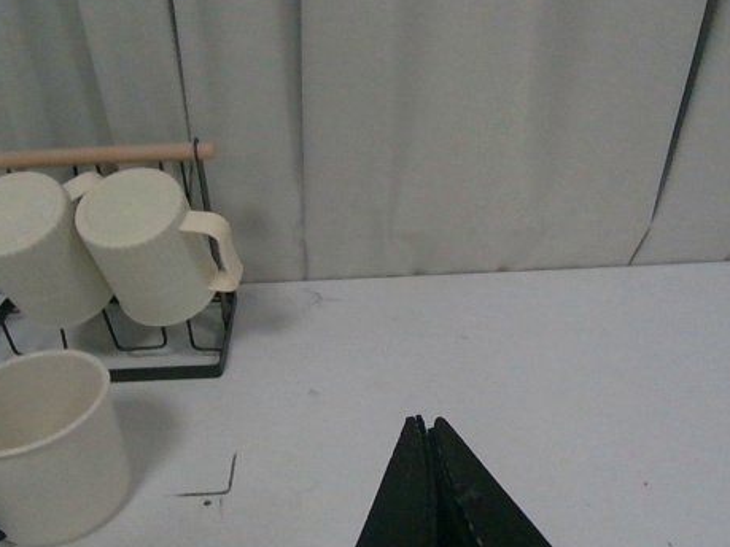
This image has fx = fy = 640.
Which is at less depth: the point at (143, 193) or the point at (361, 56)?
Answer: Pretty sure it's the point at (143, 193).
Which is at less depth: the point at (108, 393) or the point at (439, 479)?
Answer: Pretty sure it's the point at (439, 479).
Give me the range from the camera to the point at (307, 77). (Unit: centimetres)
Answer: Its depth is about 52 centimeters.
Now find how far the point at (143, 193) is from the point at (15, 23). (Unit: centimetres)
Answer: I get 18 centimeters.
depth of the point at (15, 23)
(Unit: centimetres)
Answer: It's roughly 47 centimeters from the lens.
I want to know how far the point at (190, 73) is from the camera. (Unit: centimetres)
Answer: Roughly 51 centimeters from the viewpoint.
